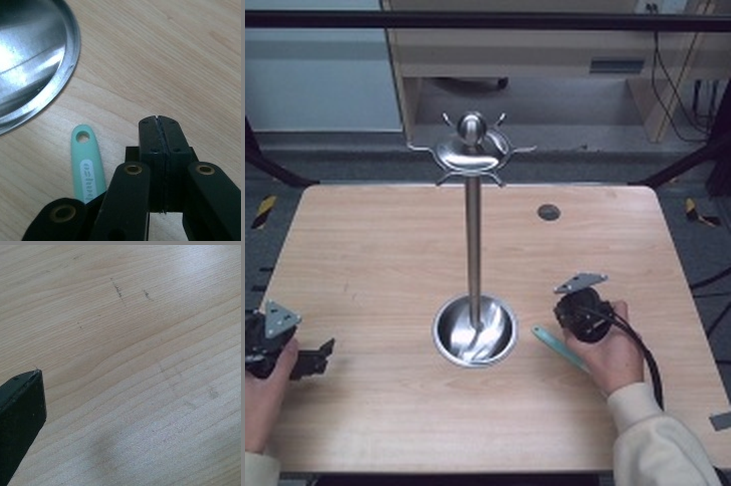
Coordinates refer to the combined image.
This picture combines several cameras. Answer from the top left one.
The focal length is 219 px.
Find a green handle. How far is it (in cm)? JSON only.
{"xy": [87, 163], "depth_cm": 12.4}
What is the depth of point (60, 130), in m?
0.14
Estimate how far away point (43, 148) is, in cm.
13.1
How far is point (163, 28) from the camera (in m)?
0.17
